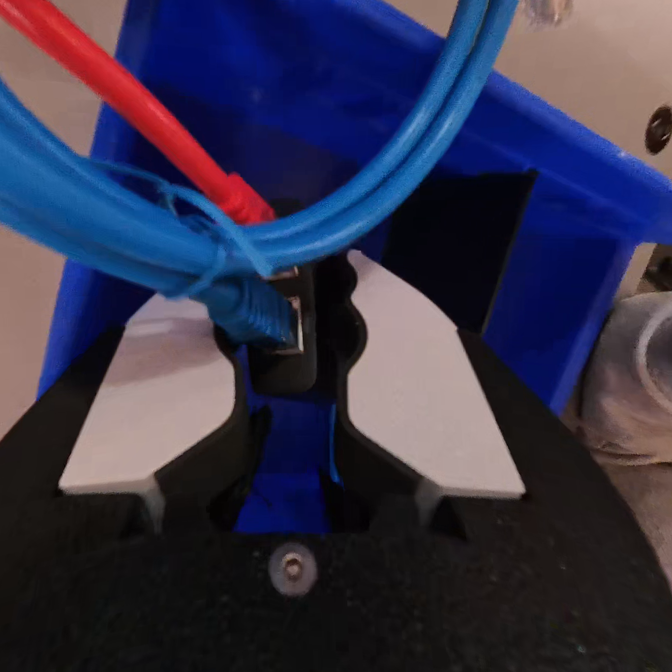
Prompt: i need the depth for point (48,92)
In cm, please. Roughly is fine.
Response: about 13 centimetres

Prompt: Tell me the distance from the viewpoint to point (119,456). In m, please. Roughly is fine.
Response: about 0.07 metres

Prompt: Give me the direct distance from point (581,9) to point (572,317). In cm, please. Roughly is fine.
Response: about 18 centimetres

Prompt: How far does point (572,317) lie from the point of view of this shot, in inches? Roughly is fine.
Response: about 11 inches

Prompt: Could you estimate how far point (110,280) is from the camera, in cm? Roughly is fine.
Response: about 12 centimetres

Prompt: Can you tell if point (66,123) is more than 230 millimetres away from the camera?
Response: nope

